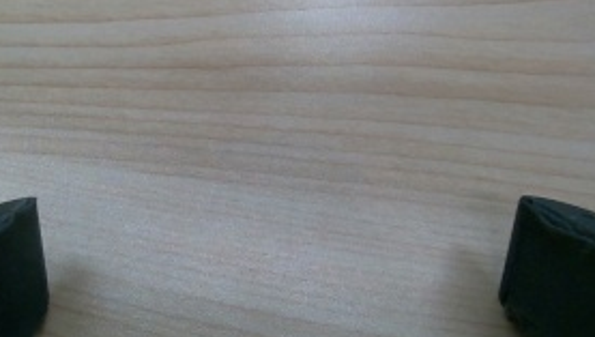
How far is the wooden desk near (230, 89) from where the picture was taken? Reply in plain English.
The depth is 122 mm.
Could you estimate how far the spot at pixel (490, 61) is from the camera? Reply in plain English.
I'd say 136 mm.
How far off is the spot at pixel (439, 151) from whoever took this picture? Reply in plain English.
Around 120 mm.
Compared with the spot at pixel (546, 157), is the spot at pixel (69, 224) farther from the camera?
No.
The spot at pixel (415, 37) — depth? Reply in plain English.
Approximately 138 mm.
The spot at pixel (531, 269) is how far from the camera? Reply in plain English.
It's about 83 mm away.
